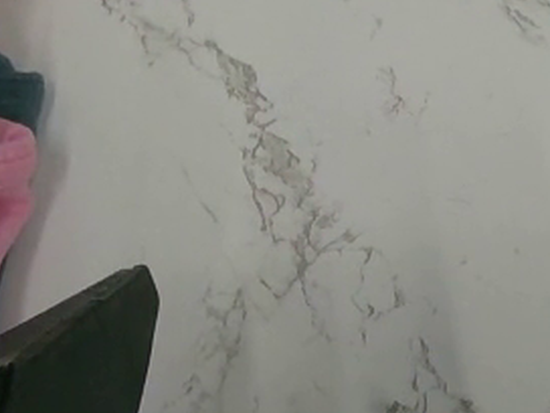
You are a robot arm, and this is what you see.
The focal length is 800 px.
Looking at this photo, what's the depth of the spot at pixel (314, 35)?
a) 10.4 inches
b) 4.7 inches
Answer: a
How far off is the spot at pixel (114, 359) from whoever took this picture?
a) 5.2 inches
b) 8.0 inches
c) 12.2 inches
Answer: a
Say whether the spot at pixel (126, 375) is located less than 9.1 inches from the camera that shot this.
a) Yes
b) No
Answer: a
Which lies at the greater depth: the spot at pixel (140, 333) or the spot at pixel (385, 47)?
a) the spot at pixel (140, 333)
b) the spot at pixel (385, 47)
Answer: b
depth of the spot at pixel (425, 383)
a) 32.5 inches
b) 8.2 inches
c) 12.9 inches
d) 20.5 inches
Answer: b
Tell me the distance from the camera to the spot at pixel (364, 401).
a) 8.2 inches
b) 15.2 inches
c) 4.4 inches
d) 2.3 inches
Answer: a
